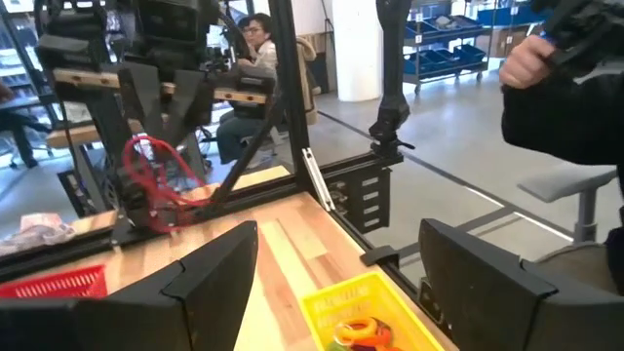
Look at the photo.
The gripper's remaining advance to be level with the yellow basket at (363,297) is 24.2 centimetres.
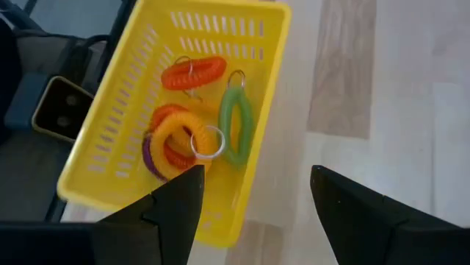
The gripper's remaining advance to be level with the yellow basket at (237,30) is 9.9 centimetres.
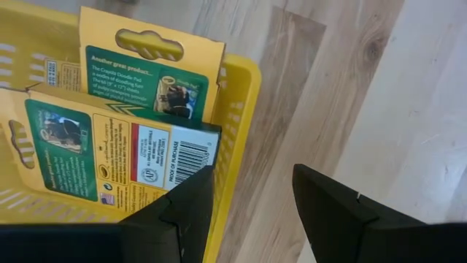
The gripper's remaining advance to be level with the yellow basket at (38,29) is 3.6 centimetres.
